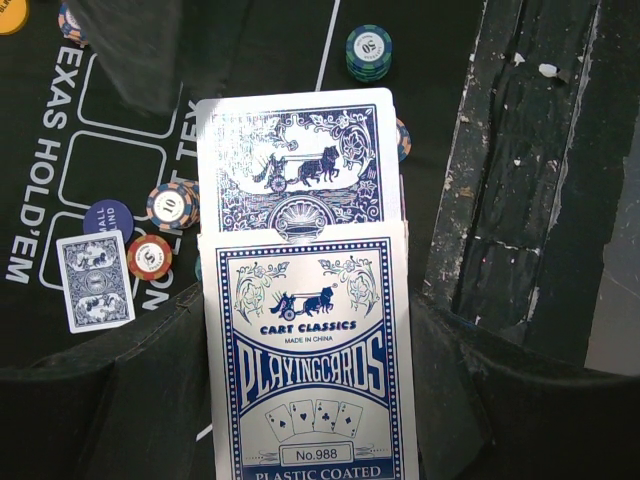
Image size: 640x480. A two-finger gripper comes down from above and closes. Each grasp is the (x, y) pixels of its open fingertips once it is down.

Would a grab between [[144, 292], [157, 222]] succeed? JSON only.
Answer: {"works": false, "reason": "blocked"}

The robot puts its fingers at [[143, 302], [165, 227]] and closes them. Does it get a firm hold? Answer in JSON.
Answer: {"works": false, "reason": "blocked"}

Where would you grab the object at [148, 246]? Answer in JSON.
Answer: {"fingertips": [[120, 250], [189, 260]]}

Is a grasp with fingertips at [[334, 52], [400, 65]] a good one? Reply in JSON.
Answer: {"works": true}

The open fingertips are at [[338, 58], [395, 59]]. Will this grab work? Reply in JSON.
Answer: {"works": true}

